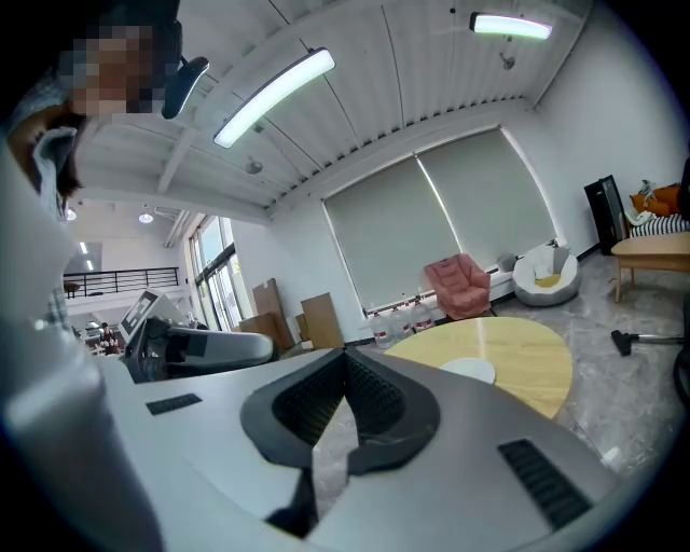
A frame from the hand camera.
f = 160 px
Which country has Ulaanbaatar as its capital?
Mongolia
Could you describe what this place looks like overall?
It is a bright, high-ceilinged room with white walls, long ceiling lights and large windows covered by grey blinds. Seating, a light wooden table and some cardboard are spread around a grey floor. A gripper with dark jaws fills the foreground, and a person whose face is blurred is at the upper left.
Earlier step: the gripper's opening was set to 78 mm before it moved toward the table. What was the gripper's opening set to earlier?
78 mm
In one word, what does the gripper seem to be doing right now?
Reaching
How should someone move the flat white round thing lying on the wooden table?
Grip it gently by its edge and lift it slowly, keeping it level.
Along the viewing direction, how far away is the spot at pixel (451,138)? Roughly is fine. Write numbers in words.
One hundred eighty-four centimetres.
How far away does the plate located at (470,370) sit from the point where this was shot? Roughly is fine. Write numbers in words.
Thirty-one centimetres.
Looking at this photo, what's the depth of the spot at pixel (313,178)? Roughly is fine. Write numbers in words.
Two hundred forty-nine centimetres.
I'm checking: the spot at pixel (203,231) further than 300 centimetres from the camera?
Yes.
